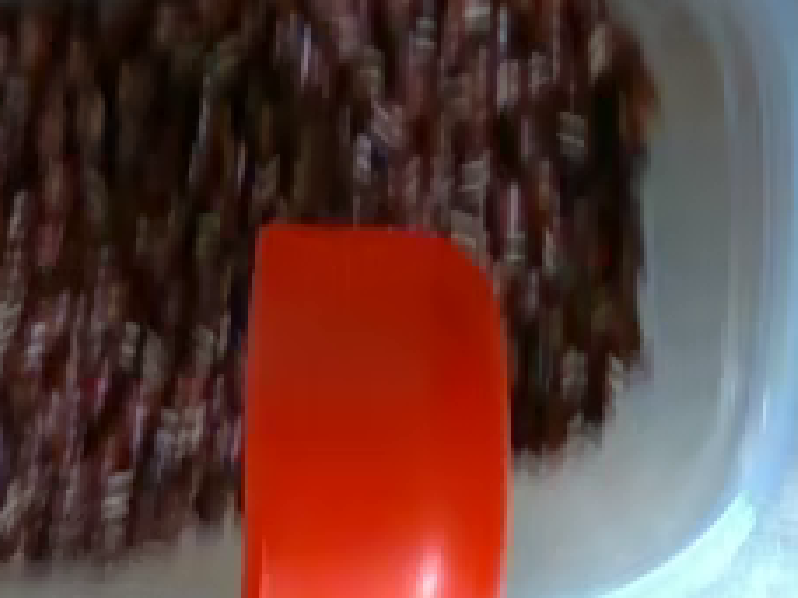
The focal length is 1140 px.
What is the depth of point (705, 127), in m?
0.17
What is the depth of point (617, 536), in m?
0.18
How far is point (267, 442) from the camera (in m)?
0.12
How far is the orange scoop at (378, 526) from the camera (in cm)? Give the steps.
Physical size ≈ 2.7 cm
Edges: (248, 519), (506, 534)
Size in the image = sqrt((506 - 248)^2 + (534 - 519)^2) = 258 px
Distance = focal length * physical size / size in the image = 1140 * 2.7 / 258 = 11.9 cm
